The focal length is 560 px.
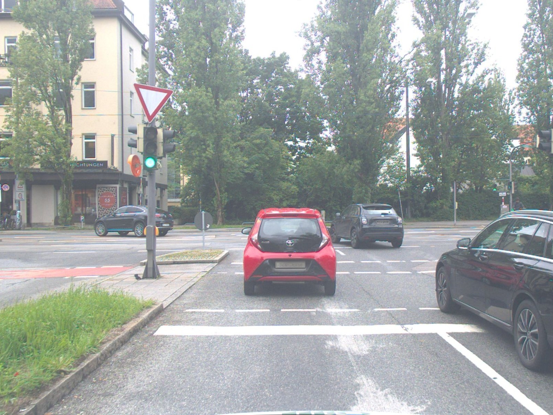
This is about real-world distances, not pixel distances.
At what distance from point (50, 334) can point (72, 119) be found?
159ft

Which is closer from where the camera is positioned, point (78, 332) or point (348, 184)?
point (78, 332)

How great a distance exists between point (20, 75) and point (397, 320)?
4088 centimetres

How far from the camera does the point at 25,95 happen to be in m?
49.3

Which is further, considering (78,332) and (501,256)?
(501,256)

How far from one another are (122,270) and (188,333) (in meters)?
7.94

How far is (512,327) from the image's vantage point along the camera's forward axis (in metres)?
5.88

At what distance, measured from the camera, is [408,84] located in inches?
1567

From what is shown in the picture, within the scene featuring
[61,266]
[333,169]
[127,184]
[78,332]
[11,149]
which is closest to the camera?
[78,332]

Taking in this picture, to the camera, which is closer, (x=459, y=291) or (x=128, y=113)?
(x=459, y=291)

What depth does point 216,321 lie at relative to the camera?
7.41m

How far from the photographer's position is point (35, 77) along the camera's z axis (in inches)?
1678

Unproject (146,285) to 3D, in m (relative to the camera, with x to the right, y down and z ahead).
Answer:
(-2.62, 1.49, 11.34)

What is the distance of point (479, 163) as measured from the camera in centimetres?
5029

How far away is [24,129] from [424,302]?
37.6 m

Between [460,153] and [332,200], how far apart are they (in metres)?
13.5

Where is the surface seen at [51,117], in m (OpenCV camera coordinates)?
(-17.36, -6.60, 43.79)

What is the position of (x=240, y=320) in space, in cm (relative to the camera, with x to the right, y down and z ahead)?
(-49, 145, 757)

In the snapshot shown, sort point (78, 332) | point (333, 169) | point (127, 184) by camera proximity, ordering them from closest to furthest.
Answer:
point (78, 332), point (333, 169), point (127, 184)

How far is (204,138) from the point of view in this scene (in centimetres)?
4109

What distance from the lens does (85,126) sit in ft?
165

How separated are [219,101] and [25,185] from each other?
665 inches

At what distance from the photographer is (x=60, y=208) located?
147 ft
